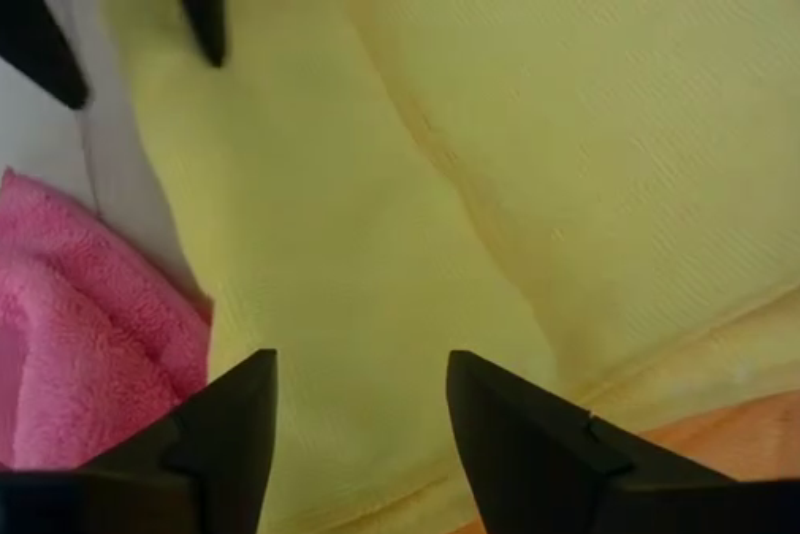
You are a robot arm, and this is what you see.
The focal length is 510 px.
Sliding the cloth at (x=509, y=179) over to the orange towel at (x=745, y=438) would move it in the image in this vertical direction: down.
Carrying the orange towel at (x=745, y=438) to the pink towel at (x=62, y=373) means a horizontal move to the left in the frame.
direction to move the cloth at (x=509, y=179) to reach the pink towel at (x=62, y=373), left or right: left
